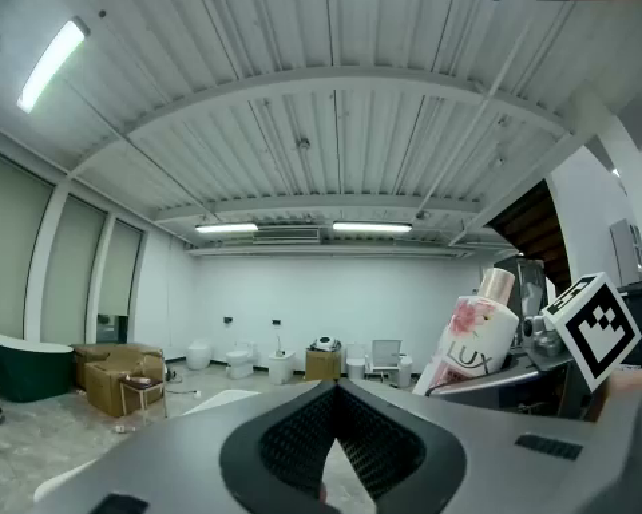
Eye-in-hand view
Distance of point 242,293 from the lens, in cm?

434.5 cm

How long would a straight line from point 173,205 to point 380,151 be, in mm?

3515 mm

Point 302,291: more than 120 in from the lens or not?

yes

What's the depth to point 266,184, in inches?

109.9 in

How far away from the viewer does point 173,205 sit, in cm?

324.1 cm

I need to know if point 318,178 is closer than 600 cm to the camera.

yes

